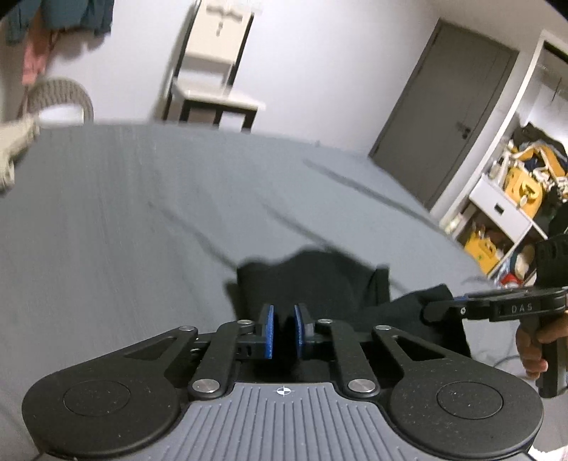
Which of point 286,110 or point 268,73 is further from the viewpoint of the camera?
point 286,110

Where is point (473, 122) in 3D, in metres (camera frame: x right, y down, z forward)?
(1.600, -1.027, 1.603)

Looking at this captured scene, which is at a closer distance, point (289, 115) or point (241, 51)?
point (241, 51)

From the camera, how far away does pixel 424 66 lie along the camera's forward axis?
5.915 ft

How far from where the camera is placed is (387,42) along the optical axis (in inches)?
62.18

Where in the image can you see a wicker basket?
(60,96)

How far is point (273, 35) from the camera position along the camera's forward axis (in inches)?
49.18

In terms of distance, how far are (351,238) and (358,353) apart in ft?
0.929

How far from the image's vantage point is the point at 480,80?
143.4 centimetres

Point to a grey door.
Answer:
(451, 117)

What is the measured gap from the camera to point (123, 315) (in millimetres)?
154

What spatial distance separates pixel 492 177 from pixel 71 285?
2048 mm

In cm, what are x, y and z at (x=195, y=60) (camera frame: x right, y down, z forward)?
(-47.7, -101.6, 113.8)

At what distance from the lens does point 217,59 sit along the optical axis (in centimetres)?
115.8

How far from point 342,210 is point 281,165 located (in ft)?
0.432

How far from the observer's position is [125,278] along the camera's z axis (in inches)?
6.89

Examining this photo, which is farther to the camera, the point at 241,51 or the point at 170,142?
the point at 241,51

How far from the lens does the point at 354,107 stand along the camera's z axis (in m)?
1.956

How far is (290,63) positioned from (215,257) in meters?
1.715

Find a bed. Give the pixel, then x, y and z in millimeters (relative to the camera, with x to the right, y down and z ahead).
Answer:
(178, 199), at (-113, -49, 267)

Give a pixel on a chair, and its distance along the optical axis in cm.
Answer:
(213, 71), 124.3 cm
